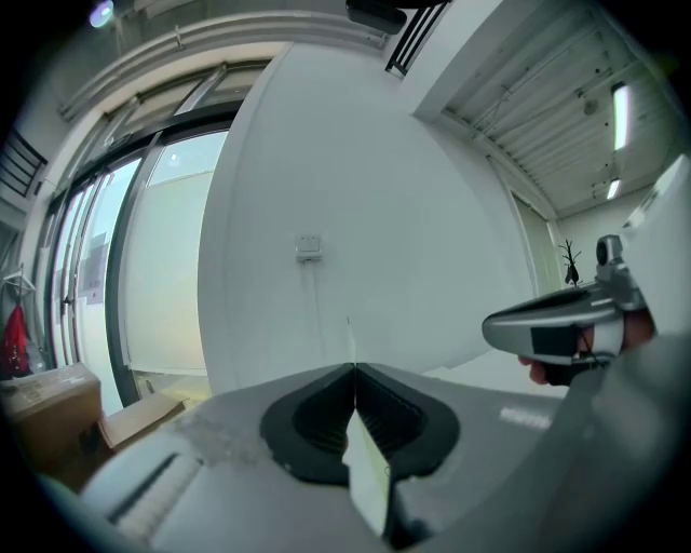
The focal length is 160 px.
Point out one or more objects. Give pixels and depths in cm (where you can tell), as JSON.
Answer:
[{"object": "thin pale sheet", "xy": [369, 475]}, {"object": "socket", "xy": [310, 247], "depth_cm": 51.3}]

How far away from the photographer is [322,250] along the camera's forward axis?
551 mm

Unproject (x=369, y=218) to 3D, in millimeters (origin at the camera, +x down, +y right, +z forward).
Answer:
(-243, 80, 619)

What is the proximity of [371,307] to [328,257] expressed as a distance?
22.9 centimetres

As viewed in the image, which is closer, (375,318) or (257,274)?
(257,274)

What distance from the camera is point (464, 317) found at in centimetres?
68.5

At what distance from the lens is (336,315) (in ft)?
1.730

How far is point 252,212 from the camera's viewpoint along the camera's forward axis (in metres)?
0.499

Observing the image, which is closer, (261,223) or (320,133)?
(261,223)

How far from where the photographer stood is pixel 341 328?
52.5 cm

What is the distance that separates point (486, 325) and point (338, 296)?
0.453m

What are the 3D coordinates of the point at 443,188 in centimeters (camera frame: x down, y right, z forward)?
(-52.7, 53.8, 79.0)

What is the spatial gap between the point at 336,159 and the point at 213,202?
0.529 metres

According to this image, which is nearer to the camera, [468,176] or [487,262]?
[487,262]

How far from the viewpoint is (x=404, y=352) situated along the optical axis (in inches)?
22.39

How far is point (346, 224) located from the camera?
0.588 m

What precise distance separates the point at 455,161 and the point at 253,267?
1.419m

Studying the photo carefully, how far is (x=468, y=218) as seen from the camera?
0.812m
